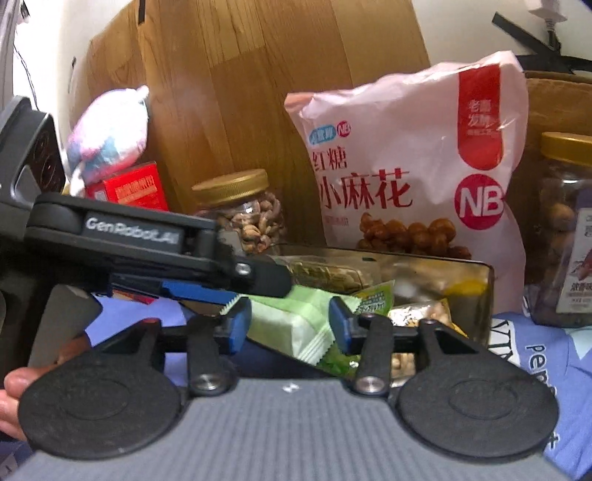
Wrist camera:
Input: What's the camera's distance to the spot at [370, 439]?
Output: 3.9 centimeters
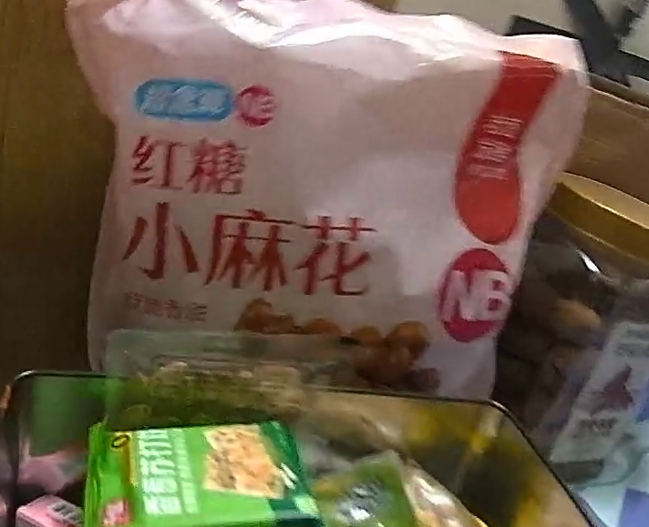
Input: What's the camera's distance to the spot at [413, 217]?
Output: 28.2 centimeters
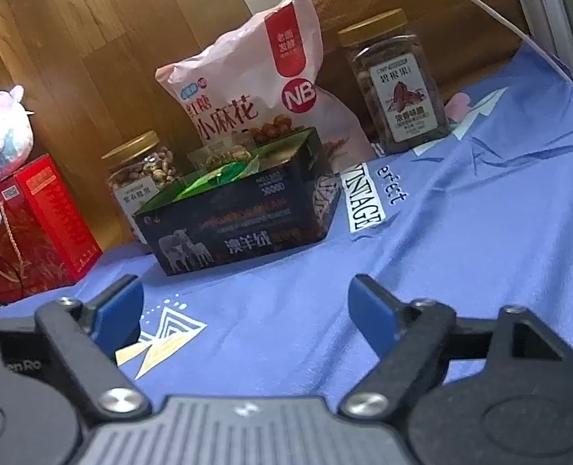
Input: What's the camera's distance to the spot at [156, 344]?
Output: 34.8 centimeters
